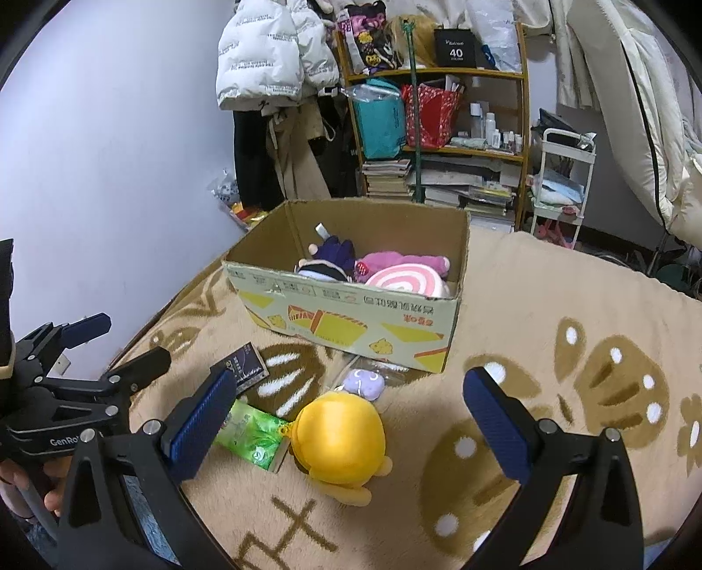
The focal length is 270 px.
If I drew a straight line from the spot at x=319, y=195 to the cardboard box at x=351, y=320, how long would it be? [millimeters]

1018

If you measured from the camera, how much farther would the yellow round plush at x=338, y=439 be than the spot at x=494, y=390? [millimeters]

102

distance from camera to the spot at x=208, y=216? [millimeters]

1125

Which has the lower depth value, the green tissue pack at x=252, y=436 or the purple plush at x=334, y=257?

green tissue pack

